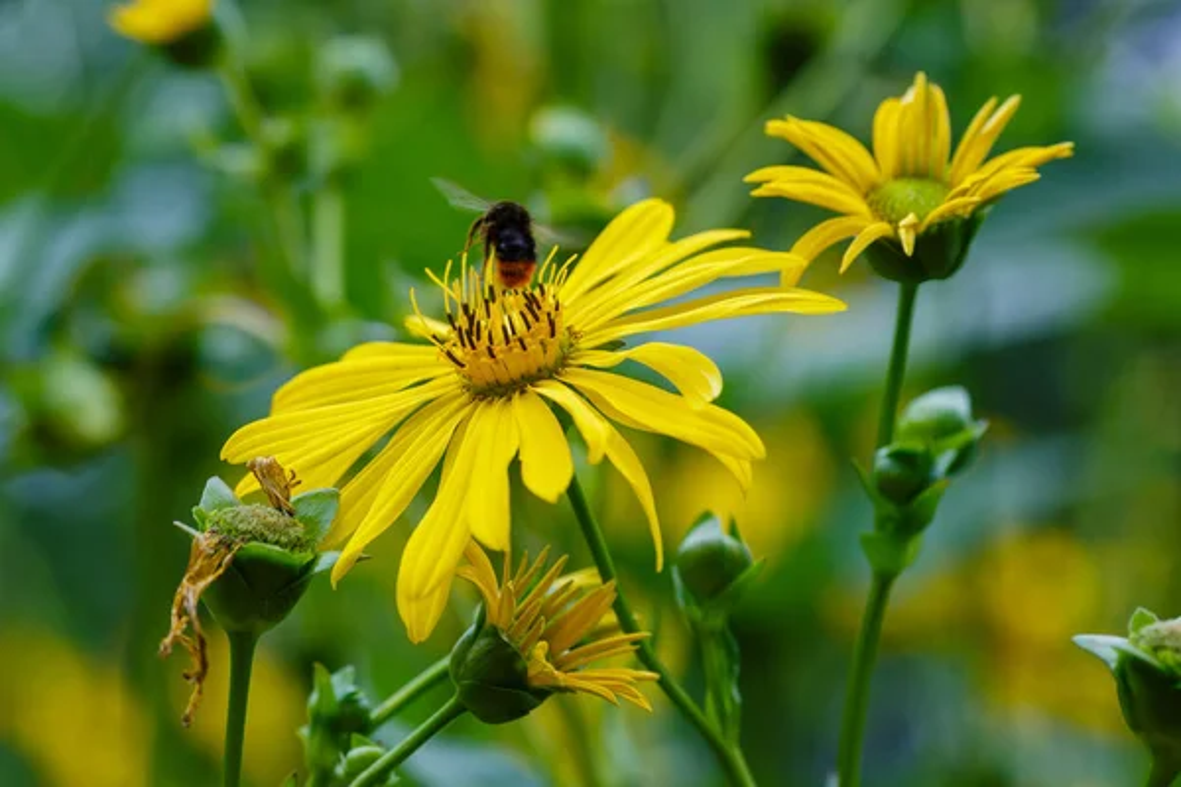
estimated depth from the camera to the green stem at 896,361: 315 millimeters.
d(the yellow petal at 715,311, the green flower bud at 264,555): 61 millimeters.
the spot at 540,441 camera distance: 285 millimeters.
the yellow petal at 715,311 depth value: 291 millimeters.
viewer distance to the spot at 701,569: 314 millimeters.
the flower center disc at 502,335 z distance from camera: 318 millimeters.
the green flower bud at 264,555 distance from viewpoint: 282 millimeters.
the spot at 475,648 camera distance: 286 millimeters.
